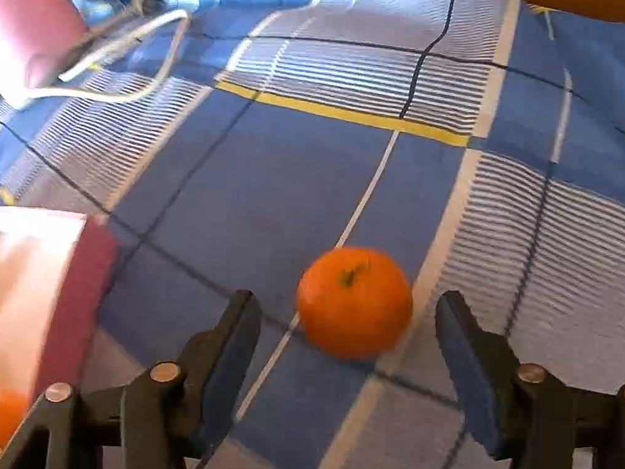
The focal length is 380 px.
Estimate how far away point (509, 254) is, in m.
0.143
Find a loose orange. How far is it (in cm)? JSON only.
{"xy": [353, 301], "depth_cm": 11.5}
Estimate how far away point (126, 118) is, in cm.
24.7
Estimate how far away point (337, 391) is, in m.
0.127
